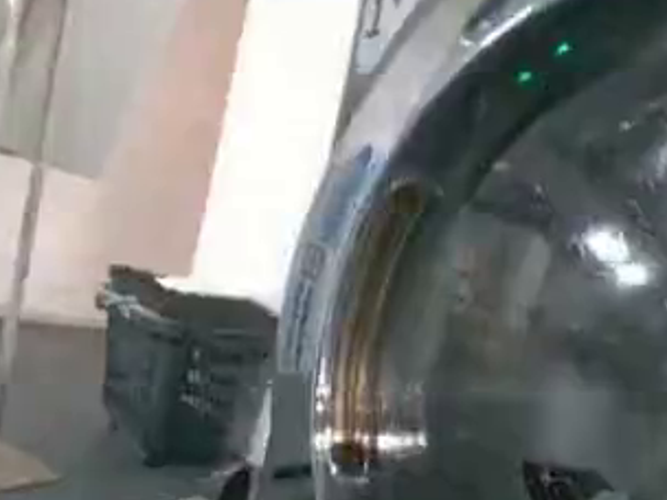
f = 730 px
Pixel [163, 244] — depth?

around 345.2 cm

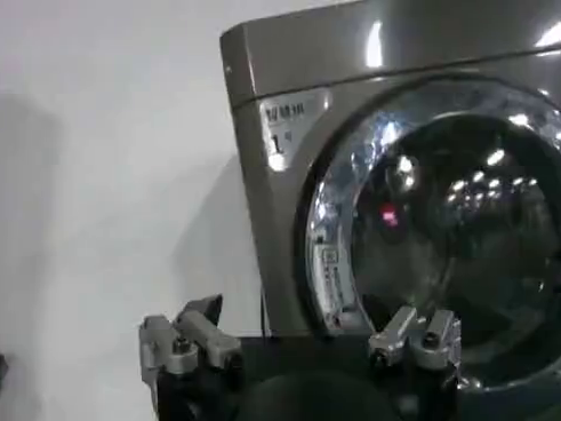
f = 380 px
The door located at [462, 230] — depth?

around 69.5 cm

